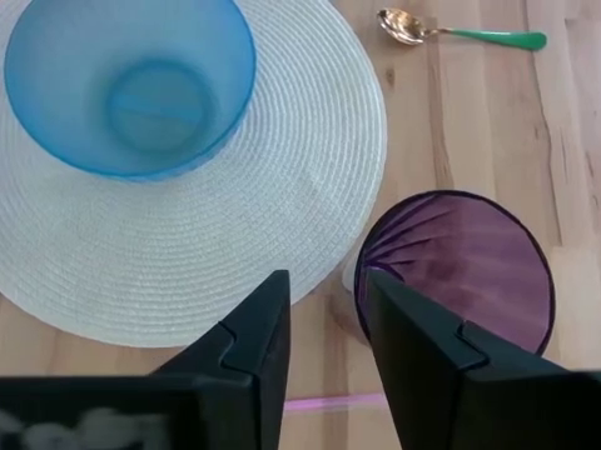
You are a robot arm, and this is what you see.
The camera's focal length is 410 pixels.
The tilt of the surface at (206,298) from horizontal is 0 degrees.
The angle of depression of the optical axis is 77 degrees.
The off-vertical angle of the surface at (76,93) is 30 degrees.
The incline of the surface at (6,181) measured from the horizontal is 1 degree.
